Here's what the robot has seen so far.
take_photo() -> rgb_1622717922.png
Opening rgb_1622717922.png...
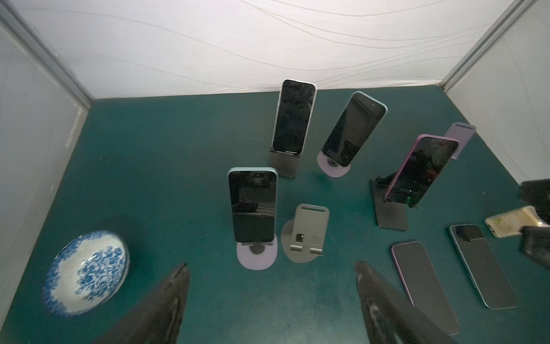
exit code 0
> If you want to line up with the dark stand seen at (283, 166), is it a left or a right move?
Relative to the gripper, the dark stand seen at (283, 166) is on the right.
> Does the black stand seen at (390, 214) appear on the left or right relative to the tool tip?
Measured against the claw, the black stand seen at (390, 214) lies right.
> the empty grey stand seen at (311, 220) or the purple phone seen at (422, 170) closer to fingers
When the empty grey stand seen at (311, 220) and the purple phone seen at (422, 170) are compared by distance to the fingertips, the closer is the empty grey stand.
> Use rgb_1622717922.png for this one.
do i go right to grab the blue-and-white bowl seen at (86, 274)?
No.
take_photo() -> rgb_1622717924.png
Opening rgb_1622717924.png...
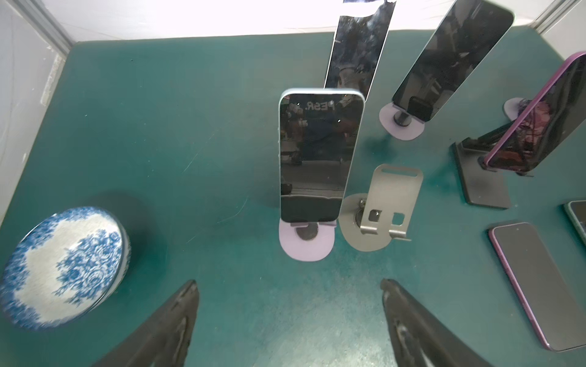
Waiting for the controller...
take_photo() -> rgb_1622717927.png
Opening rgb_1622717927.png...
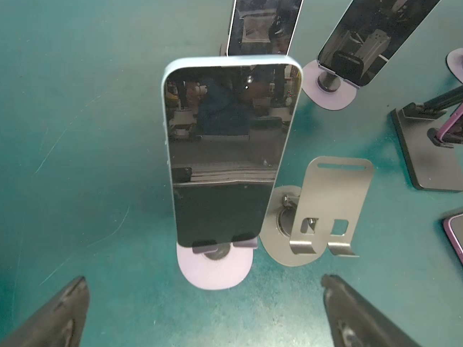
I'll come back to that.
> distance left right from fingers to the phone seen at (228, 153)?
The off-center distance of the phone seen at (228, 153) from the gripper centerline is 1.5 cm right.
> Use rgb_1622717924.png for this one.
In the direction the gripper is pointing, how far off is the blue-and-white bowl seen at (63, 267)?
The approach depth from the fingertips to the blue-and-white bowl seen at (63, 267) is about 12.4 cm.
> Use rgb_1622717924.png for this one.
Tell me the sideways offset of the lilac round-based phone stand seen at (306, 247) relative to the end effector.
The sideways correction needed to align the end effector with the lilac round-based phone stand seen at (306, 247) is 2.7 cm right.
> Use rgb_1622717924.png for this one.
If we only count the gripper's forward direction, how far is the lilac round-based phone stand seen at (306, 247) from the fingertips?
The gripper's remaining advance to be level with the lilac round-based phone stand seen at (306, 247) is 15.9 cm.
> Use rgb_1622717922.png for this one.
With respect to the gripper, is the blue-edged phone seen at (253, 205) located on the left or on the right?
To reach the blue-edged phone seen at (253, 205), the hand has to go left.
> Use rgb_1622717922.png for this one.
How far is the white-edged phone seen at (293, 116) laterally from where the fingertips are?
Lining my fingers up with the white-edged phone seen at (293, 116) takes a sideways move of 5.1 cm right.
